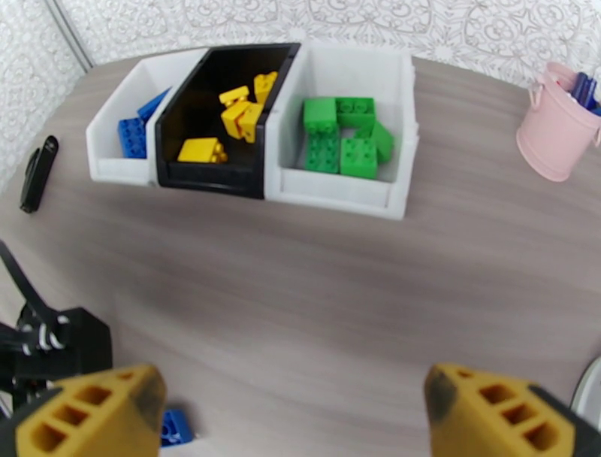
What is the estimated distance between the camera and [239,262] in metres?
0.281

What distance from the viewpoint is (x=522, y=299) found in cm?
22.3

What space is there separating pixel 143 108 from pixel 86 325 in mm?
330

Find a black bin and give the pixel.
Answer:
[215,180]

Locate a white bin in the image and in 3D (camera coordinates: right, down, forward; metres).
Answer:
[339, 199], at (0.034, -0.025, 0.256)

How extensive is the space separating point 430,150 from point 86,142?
0.517 m

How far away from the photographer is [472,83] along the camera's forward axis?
35.6 cm

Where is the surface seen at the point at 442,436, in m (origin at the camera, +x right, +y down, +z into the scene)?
(0.045, 0.064, 0.073)

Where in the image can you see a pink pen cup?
[560,124]

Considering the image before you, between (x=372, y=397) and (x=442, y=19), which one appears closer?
(x=372, y=397)

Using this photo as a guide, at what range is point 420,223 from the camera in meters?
0.273

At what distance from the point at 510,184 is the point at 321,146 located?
8.30 inches

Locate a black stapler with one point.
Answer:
[37, 173]

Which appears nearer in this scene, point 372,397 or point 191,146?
point 372,397

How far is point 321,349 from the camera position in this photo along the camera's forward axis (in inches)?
9.31

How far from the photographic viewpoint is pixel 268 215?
0.982 ft

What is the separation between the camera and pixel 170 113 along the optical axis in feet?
0.924

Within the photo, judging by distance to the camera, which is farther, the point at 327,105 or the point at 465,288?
the point at 327,105

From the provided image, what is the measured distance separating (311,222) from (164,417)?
219 millimetres

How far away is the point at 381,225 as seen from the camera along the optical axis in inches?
10.93

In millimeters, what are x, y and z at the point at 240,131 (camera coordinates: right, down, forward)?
(-65, -112, 339)
